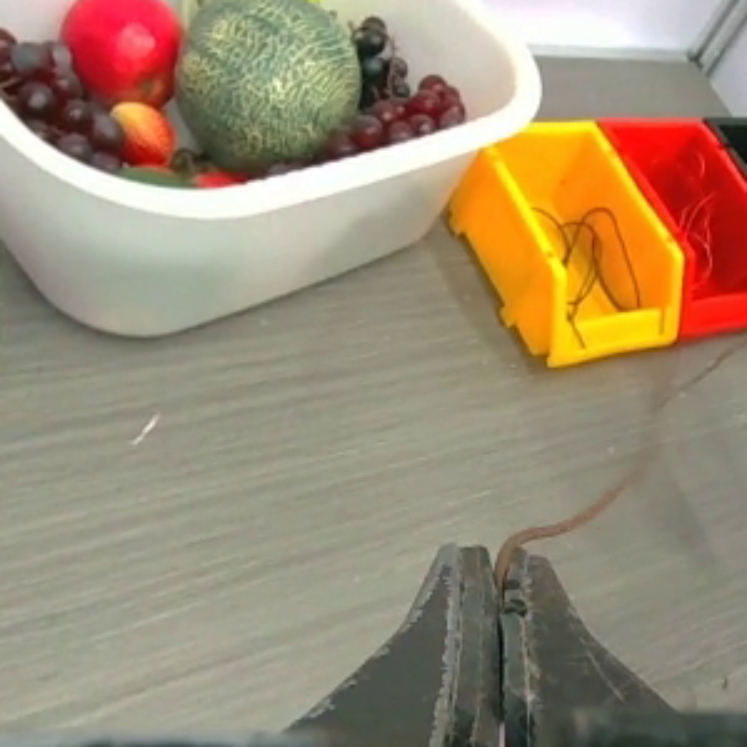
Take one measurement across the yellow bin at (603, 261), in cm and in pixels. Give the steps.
Real size ~ 13.0 cm
Edges: (497, 290), (648, 206)
Apparent size = sqrt((648 - 497)**2 + (290 - 206)**2) = 173 px
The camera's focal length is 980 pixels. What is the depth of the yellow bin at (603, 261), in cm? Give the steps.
Depth = focal length * real size / apparent size = 980 * 13.0 / 173 = 73.6 cm
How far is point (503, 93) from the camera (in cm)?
64.3
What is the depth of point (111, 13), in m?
0.609
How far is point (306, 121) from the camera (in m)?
0.607
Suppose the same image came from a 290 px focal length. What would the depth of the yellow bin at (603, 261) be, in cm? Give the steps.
Depth = focal length * real size / apparent size = 290 * 13.0 / 173 = 21.8 cm
